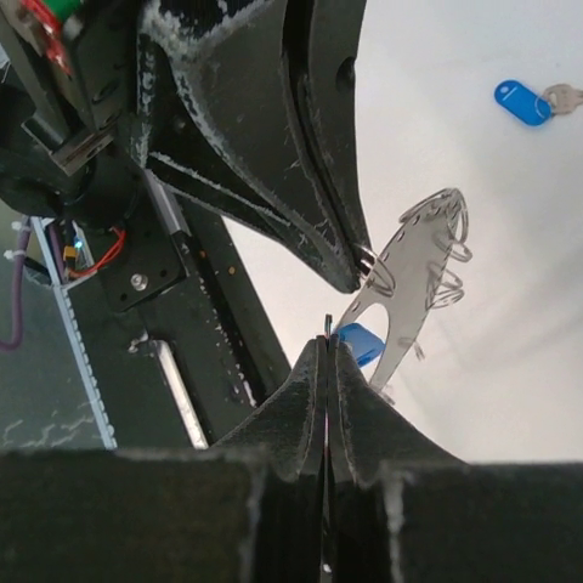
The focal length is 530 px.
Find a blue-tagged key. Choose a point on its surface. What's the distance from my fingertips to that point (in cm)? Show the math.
Where the fingertips would meet: at (326, 351), depth ≈ 14.9 cm
Blue-tagged key: at (530, 108), depth ≈ 39.3 cm
Forward = object depth - fingertip depth = 39.3 - 14.9 = 24.4 cm
Right of the fingertips ≈ 15.1 cm
Down from the fingertips ≈ -15.5 cm
Total distance = sqrt(forward^2 + right^2 + down^2) = sqrt(24.4^2 + 15.1^2 + (-15.5)^2) = 32.6 cm
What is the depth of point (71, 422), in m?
0.43
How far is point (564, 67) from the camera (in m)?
0.40
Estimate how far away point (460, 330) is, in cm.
37.6
